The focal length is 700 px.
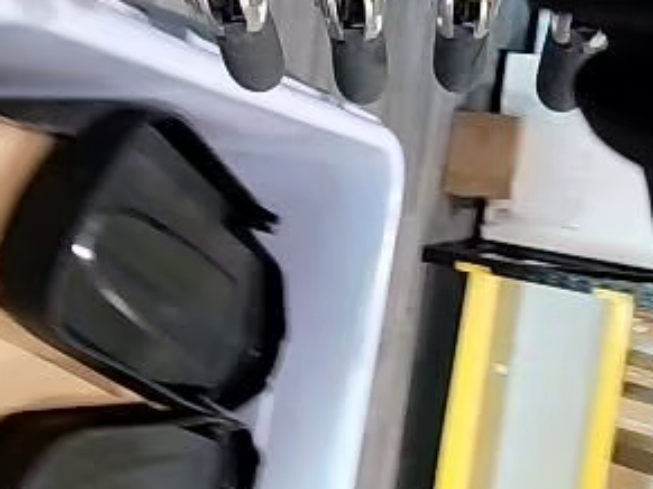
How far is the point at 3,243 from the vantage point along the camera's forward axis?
31.6cm

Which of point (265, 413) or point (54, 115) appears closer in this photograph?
point (54, 115)

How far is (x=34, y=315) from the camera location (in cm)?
31.1

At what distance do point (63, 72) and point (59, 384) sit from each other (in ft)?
0.508

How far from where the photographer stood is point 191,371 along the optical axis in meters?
0.417

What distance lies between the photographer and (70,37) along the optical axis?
261 millimetres

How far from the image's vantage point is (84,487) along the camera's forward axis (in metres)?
0.357

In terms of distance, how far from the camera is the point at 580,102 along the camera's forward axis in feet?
0.208

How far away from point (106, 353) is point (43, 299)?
0.048m

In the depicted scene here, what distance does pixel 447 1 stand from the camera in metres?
0.154

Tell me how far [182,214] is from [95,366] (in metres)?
0.088

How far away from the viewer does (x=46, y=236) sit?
312 millimetres

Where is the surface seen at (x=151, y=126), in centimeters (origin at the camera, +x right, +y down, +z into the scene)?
(-8.3, -5.6, 33.9)

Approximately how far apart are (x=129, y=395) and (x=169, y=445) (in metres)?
0.043

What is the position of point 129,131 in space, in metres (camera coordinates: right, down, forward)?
(-0.090, -0.052, 0.330)

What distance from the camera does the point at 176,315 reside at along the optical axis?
39.0 cm

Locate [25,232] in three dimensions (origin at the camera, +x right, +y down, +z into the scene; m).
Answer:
(-0.129, -0.006, 0.315)

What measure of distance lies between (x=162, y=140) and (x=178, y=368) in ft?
0.437
